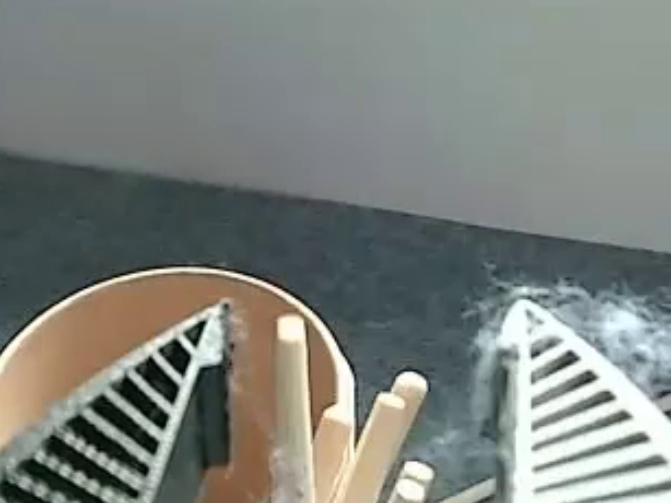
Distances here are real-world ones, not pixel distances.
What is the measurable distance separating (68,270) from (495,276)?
21.9 cm

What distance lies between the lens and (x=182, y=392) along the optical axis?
0.386ft

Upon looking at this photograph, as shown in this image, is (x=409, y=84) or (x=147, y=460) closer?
(x=147, y=460)

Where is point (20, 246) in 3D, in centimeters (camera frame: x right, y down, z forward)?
(-16.9, -0.3, 52.7)

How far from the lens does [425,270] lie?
0.510m

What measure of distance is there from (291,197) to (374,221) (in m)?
0.050

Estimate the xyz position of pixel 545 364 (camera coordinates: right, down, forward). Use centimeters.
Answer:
(2.4, 1.3, 11.6)

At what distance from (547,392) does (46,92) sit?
500 millimetres

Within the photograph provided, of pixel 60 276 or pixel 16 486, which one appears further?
pixel 60 276

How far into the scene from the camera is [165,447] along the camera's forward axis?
0.108 m

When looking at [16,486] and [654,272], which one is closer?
[16,486]

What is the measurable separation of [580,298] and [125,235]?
0.782 feet

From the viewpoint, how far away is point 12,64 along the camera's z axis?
0.554 meters

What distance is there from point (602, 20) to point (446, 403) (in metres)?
0.186

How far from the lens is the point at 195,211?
1.802 ft

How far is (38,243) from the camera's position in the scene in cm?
52.7

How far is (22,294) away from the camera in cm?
49.9

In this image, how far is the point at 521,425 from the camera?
10.6 cm

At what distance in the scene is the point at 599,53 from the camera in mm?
467

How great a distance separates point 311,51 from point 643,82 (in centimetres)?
16.0

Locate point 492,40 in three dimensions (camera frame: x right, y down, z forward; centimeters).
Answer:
(7.5, -10.1, 47.5)
